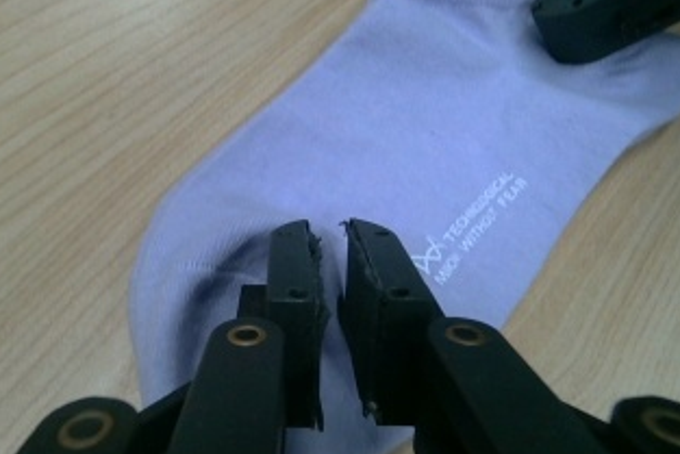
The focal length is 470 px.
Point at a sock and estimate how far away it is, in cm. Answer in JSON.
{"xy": [448, 137], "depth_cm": 12.5}
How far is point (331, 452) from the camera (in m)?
0.09
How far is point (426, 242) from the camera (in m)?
0.11
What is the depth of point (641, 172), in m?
0.14
